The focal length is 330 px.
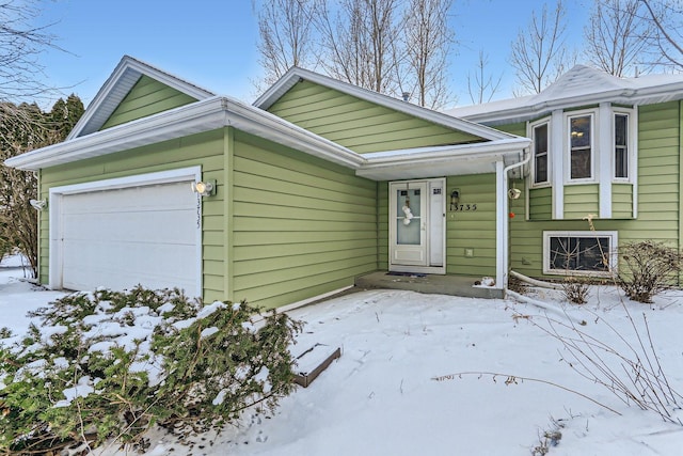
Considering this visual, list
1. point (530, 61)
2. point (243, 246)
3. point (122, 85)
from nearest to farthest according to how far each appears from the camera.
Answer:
point (243, 246) < point (122, 85) < point (530, 61)

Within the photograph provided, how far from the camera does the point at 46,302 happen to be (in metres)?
5.16

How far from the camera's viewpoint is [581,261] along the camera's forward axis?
709cm

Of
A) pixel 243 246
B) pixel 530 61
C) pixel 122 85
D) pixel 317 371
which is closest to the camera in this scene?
pixel 317 371

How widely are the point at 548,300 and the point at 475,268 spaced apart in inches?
55.3

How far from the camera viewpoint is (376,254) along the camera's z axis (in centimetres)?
746

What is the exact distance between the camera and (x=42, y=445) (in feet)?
5.15

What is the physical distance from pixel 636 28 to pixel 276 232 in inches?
462

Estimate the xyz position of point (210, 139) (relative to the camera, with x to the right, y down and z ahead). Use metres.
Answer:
(-1.59, -1.08, 4.06)

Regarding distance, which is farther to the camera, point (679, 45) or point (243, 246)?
point (679, 45)

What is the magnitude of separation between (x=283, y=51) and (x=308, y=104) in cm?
624

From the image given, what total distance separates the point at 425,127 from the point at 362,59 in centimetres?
696

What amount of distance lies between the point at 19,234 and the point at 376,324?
26.3 feet

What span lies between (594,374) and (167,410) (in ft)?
9.93

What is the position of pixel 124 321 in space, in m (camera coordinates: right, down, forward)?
(-1.38, 0.60, 2.12)

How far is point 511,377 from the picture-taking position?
99.4 inches

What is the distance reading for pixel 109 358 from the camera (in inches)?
64.9

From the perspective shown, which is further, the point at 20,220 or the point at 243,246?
the point at 20,220

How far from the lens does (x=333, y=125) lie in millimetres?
7469

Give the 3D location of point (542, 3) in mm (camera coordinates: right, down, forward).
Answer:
(6772, -7544, 11219)

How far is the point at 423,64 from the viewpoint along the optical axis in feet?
39.3

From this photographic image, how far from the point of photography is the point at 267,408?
88.3 inches
